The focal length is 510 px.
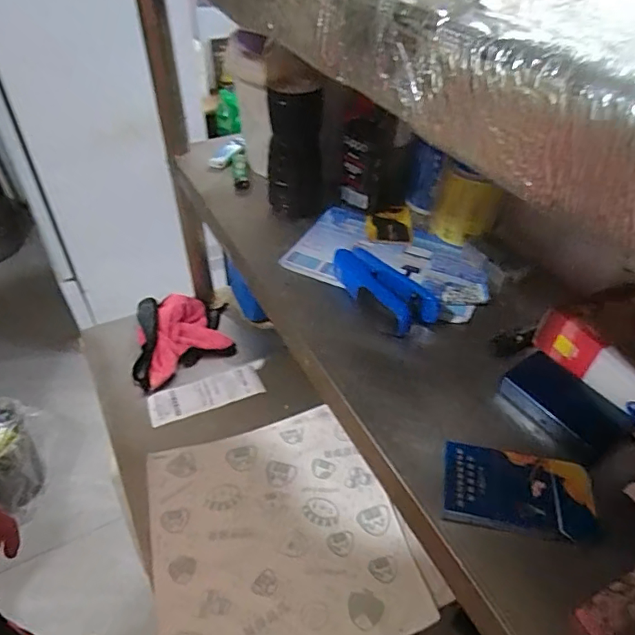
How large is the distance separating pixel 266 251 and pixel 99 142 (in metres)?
0.842

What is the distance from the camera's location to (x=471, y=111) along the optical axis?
186 millimetres

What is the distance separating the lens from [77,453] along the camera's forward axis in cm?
144.9

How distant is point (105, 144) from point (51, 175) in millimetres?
221

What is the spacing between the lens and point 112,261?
143.4 cm

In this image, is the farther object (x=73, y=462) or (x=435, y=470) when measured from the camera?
(x=73, y=462)

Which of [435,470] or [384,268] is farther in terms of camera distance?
[384,268]

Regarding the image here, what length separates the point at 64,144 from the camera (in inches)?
47.96

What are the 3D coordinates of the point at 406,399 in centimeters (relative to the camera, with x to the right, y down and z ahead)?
(7.4, 6.8, 42.0)

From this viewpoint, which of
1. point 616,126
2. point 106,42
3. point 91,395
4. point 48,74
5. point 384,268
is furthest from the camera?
point 91,395

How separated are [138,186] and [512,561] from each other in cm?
117.0

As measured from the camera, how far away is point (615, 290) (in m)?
0.457

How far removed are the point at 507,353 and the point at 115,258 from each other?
48.78 inches

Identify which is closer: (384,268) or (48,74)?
(384,268)

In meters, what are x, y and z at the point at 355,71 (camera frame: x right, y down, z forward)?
(0.019, -0.120, 0.246)

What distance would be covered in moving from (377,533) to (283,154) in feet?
1.462

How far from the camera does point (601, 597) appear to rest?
0.303m

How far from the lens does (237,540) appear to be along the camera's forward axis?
1.891 ft

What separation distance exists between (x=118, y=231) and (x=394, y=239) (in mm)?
1009

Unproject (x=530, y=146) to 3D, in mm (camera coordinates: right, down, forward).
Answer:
(71, -57, 168)

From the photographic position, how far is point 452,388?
42.8 centimetres

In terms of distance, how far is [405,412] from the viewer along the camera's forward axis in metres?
0.408

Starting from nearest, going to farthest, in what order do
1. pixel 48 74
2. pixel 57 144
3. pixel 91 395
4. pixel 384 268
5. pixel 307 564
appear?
pixel 384 268 < pixel 307 564 < pixel 48 74 < pixel 57 144 < pixel 91 395
